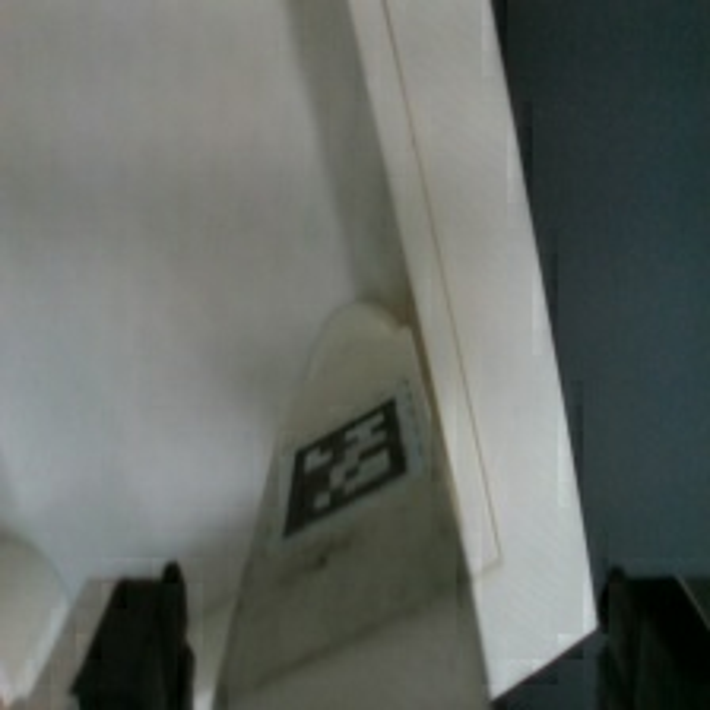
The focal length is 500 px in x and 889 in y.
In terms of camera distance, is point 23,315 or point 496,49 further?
point 23,315

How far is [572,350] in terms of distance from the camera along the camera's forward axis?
14.6cm

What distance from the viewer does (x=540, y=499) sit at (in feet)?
0.402

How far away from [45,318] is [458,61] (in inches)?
4.59

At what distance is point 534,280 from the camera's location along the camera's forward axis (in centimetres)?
11.4

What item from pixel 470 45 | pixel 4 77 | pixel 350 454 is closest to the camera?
pixel 350 454

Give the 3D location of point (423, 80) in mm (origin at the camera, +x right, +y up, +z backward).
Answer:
(13, 32, -108)

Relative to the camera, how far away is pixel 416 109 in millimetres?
108

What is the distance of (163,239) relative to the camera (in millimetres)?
137

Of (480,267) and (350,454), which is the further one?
(480,267)

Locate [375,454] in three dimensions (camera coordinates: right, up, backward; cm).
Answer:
(0.3, -1.0, -8.3)

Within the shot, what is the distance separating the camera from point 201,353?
14.2cm

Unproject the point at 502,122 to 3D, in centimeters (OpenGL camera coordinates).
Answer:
(3.1, 2.8, -10.9)

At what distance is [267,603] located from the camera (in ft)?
0.222

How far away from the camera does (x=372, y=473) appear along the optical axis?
80mm

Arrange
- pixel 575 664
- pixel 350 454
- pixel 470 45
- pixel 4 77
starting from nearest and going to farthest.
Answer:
1. pixel 350 454
2. pixel 470 45
3. pixel 4 77
4. pixel 575 664

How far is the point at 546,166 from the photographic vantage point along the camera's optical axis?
13.9 cm

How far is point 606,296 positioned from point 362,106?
3.00 inches

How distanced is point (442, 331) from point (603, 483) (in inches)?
2.79

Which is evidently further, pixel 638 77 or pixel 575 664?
pixel 575 664

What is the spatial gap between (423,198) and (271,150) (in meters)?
0.045

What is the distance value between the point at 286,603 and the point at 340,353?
0.189 feet
